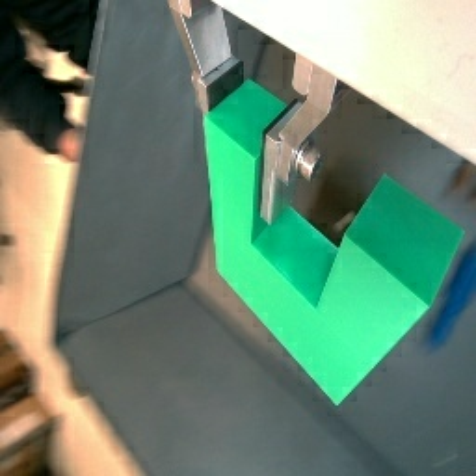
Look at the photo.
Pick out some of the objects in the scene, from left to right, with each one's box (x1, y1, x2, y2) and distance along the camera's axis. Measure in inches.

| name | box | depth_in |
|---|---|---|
| gray open box | [56, 0, 476, 476] | 17.9 |
| blue object | [430, 244, 476, 348] | 12.5 |

